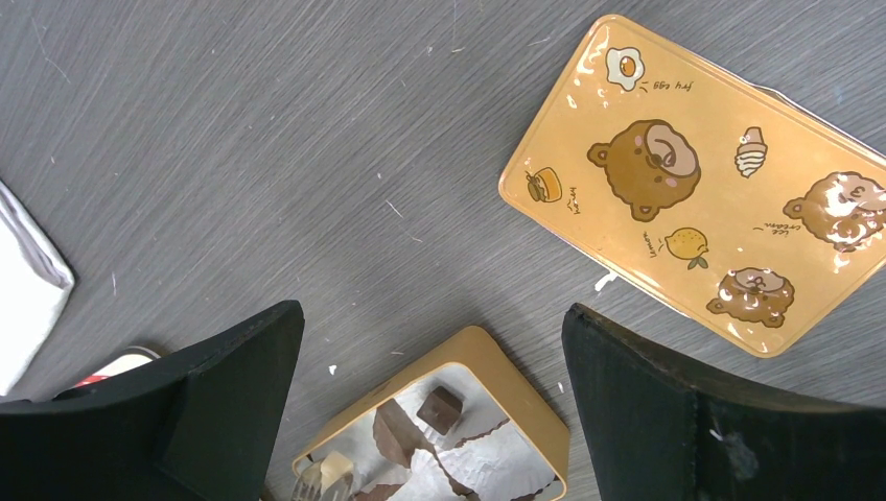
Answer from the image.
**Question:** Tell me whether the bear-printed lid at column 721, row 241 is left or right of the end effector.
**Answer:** Right.

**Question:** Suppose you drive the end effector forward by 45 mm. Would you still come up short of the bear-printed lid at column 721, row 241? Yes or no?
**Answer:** Yes.

